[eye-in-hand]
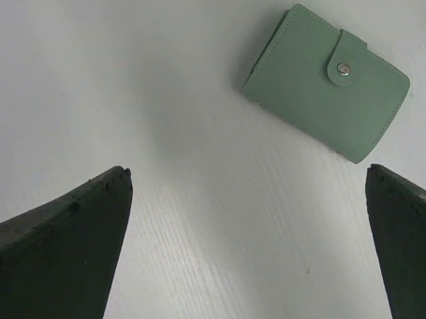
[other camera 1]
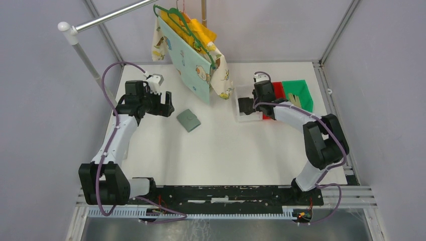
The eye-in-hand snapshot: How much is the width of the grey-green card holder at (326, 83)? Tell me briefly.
105 millimetres wide.
